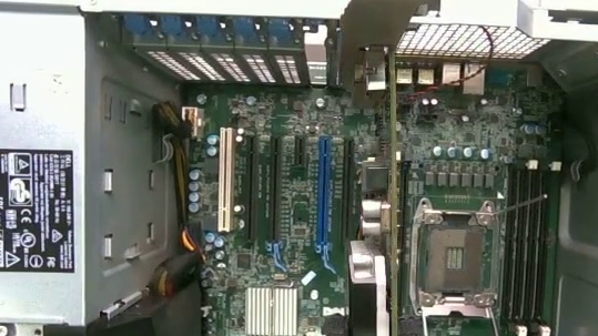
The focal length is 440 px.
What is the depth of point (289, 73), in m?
0.326
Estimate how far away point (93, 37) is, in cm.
23.2
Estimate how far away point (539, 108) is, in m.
0.380
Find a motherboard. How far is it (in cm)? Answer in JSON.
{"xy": [287, 162], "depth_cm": 37.5}
